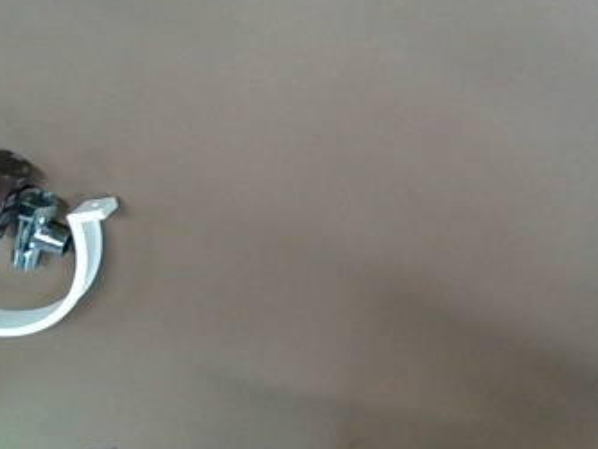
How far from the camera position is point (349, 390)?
54.6cm

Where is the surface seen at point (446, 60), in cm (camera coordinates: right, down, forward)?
(9.2, -10.2, 42.7)

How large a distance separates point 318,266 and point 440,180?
109 millimetres

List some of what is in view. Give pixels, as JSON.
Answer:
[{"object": "white curved band", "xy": [2, 324]}]

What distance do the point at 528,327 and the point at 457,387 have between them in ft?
0.246

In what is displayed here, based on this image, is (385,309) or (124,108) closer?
(124,108)

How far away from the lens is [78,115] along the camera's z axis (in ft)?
1.573

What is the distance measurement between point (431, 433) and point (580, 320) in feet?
0.502

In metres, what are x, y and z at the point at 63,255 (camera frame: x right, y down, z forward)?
(-0.171, 0.023, 0.528)

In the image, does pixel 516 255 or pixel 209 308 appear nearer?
pixel 516 255

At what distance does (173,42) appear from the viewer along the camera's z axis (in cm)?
44.9

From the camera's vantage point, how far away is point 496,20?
0.413 metres

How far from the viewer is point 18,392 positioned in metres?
0.592

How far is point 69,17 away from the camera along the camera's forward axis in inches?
17.81

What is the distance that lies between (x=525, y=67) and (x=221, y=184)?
0.215m

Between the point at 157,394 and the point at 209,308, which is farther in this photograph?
the point at 157,394

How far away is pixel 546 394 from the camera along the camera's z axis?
20.56 inches

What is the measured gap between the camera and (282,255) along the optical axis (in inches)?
19.81
